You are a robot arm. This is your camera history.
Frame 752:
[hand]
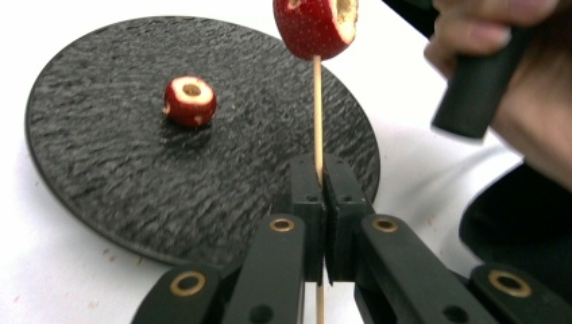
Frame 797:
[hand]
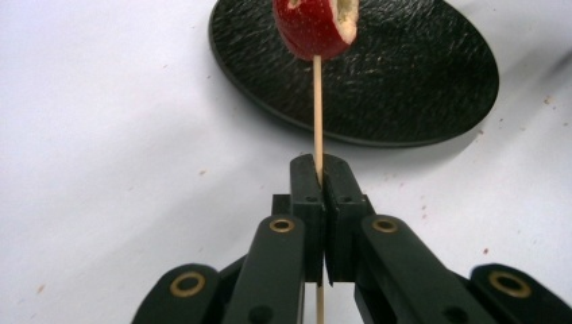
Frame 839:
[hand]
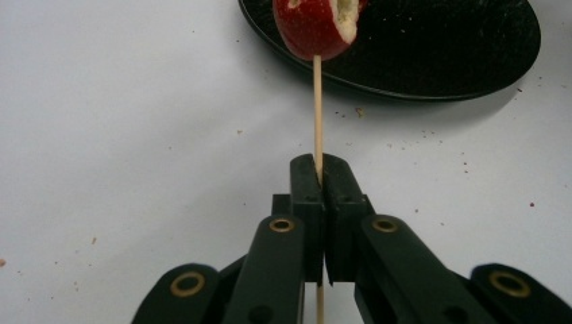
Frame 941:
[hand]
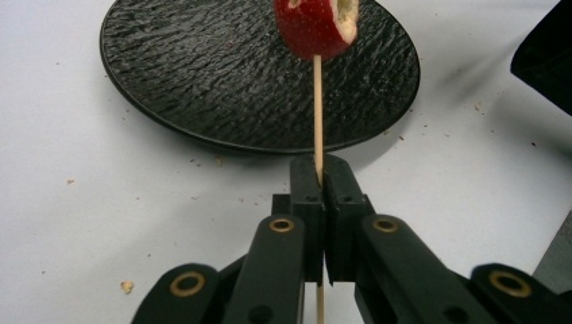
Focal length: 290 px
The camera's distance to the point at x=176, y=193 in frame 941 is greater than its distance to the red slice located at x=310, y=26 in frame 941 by 0.059 m.
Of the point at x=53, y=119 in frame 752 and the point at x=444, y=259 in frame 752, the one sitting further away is the point at x=444, y=259 in frame 752.
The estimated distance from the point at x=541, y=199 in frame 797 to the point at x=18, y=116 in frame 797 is 0.315 m.
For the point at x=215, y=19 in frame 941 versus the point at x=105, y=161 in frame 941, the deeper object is the point at x=215, y=19 in frame 941.
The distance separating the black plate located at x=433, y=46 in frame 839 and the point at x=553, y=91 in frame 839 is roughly 0.086 m.
